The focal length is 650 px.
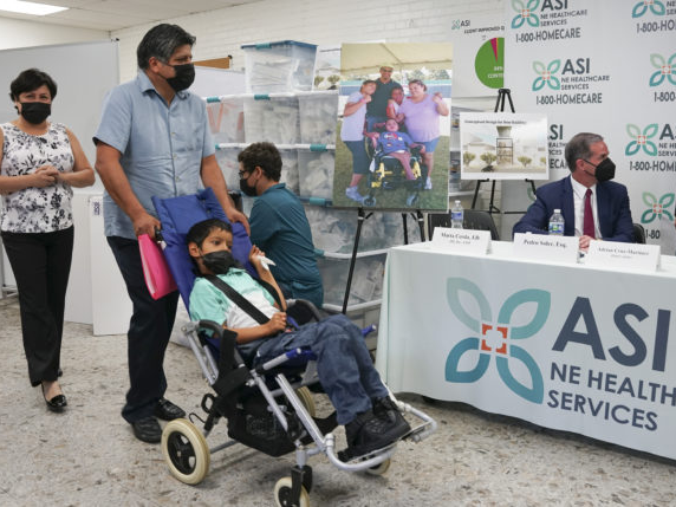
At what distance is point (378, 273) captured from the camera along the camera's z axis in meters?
4.23

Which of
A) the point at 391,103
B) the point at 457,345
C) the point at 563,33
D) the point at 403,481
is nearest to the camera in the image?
the point at 403,481

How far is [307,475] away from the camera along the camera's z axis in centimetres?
214

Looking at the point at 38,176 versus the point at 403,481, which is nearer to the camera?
the point at 403,481

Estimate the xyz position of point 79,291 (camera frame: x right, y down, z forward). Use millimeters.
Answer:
(-1910, 280, 4870)

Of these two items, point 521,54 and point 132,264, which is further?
point 521,54

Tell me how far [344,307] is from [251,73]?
1.77 m

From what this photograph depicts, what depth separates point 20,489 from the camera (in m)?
2.40

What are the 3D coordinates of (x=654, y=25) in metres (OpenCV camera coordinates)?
(2.10, -1.51, 4.30)

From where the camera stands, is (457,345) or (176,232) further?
(457,345)

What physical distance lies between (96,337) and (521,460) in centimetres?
307

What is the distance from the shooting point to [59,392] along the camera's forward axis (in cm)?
318

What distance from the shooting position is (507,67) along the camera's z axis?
4.93 metres

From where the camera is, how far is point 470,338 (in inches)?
115

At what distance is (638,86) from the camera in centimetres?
441

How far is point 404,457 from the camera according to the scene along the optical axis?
8.64 ft

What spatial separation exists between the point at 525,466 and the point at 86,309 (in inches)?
138

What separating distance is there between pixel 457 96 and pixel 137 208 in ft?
13.7

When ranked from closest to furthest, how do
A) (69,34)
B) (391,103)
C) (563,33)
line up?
1. (391,103)
2. (563,33)
3. (69,34)

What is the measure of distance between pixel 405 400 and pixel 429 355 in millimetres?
365

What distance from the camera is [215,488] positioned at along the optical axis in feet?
7.88

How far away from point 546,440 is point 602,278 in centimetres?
75

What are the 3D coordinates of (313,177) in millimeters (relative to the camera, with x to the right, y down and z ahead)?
(-154, -484, 4183)
